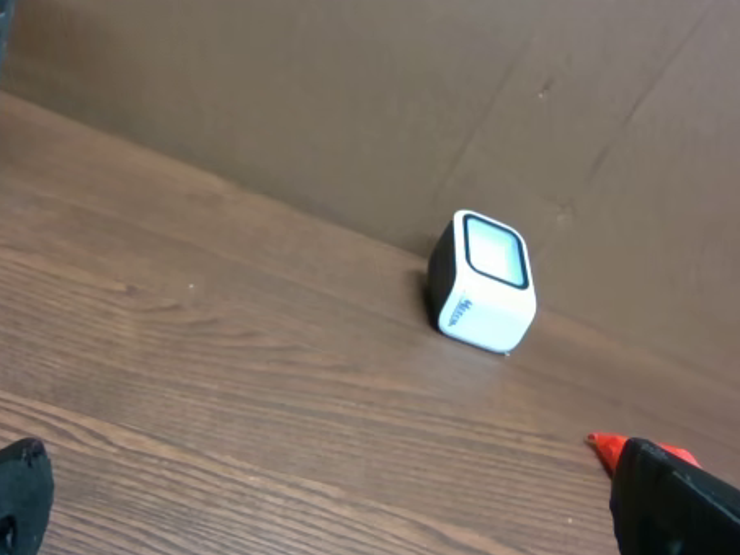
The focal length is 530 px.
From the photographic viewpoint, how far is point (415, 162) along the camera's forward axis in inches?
23.82

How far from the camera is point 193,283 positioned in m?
0.403

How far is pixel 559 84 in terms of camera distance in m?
0.571

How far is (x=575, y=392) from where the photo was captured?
0.540 metres

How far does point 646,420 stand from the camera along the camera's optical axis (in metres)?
0.558

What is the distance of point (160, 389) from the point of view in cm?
30.3

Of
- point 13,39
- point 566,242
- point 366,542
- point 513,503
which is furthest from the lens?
point 566,242

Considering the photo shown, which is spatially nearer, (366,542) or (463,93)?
(366,542)

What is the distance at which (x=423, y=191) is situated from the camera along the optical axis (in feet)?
2.038

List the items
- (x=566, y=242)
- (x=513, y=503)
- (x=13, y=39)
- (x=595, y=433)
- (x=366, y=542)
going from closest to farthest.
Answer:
1. (x=366, y=542)
2. (x=513, y=503)
3. (x=595, y=433)
4. (x=13, y=39)
5. (x=566, y=242)

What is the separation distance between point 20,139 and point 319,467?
408mm

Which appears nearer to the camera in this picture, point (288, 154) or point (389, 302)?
point (389, 302)

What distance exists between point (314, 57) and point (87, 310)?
356mm

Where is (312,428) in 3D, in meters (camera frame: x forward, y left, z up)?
(0.336, 0.037, -0.096)

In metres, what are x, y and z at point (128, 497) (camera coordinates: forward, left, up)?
(0.242, 0.115, -0.105)

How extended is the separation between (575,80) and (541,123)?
0.052 m

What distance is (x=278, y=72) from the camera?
1.816 ft

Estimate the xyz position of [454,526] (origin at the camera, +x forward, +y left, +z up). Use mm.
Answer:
(323, -51, -150)

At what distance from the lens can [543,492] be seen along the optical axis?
38.9cm

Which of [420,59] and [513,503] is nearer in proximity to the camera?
[513,503]

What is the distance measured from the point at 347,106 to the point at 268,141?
9.5cm

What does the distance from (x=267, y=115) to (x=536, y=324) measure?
0.392 m

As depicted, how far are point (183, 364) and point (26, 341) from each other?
90 mm
